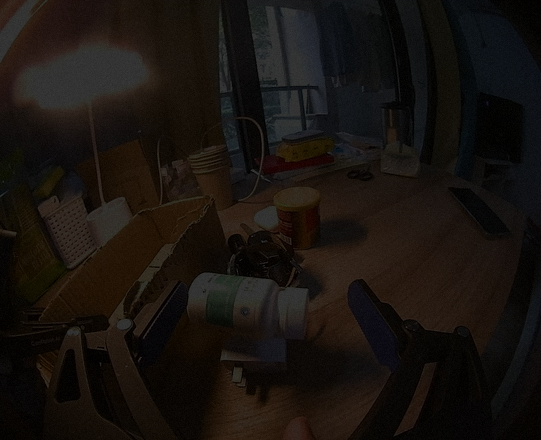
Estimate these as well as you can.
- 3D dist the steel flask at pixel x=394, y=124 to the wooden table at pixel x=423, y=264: 43 cm
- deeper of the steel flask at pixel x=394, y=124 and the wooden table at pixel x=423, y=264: the steel flask
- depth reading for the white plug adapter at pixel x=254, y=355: 12 cm
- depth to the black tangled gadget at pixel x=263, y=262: 22 cm
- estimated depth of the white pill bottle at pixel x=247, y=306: 11 cm
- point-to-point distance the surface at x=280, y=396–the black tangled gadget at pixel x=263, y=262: 13 cm
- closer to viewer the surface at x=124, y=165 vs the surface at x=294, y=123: the surface at x=124, y=165
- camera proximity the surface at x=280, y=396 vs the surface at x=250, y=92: the surface at x=280, y=396
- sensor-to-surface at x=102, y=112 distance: 32 cm
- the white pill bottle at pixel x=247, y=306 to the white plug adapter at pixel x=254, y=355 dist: 4 cm
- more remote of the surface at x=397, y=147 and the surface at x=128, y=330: the surface at x=397, y=147
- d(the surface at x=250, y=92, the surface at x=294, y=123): 195 cm
